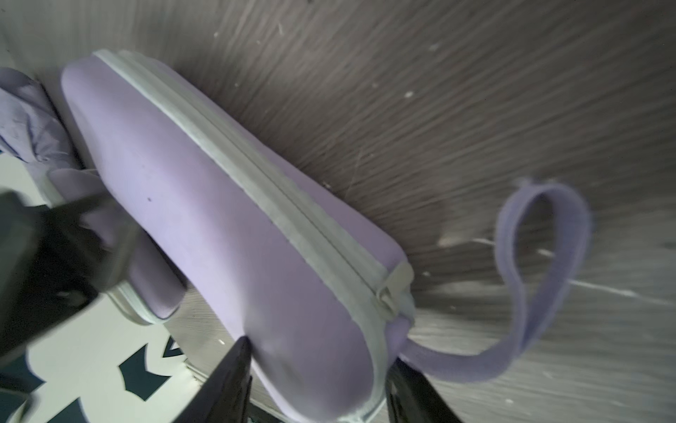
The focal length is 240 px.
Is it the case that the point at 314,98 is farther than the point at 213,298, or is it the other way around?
the point at 213,298

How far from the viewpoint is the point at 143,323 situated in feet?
0.896

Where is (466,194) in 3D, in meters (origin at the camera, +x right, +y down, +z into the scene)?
(0.043, -0.005, 0.072)

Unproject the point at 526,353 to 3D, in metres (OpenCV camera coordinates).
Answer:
(0.071, 0.046, 0.083)

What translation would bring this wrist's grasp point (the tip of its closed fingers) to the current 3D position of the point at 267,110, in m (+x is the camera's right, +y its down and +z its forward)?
(-0.025, -0.091, 0.004)

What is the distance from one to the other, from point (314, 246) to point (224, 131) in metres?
0.055

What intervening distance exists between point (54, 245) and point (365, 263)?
19.6cm

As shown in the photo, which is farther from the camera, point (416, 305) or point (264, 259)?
point (416, 305)

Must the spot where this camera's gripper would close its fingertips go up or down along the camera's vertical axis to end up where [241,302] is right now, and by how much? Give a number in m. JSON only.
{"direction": "up", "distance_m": 0.020}

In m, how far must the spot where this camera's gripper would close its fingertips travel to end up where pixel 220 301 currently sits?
0.049

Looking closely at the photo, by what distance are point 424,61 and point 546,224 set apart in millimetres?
52

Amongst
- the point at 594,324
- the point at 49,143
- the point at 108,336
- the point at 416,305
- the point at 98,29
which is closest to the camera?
the point at 594,324

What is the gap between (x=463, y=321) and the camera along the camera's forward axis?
0.303 feet

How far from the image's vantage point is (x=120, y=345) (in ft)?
1.664

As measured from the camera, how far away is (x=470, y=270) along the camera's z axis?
0.082 meters

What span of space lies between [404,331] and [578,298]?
0.049 m

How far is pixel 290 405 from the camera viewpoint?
8.5 centimetres

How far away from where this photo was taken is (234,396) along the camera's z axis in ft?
0.258

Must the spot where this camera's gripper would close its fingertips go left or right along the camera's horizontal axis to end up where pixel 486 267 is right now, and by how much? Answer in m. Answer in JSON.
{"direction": "right", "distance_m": 0.053}

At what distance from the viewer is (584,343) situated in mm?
71

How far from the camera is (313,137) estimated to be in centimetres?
9.3

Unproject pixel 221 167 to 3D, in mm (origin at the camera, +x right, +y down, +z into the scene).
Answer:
(-37, -15, 84)

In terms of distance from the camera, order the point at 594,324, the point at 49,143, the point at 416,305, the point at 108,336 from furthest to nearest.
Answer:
1. the point at 108,336
2. the point at 49,143
3. the point at 416,305
4. the point at 594,324

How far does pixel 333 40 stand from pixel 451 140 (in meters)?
0.045

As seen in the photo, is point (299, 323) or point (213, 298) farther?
point (213, 298)

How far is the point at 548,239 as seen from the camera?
0.065 m

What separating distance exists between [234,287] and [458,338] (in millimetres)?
92
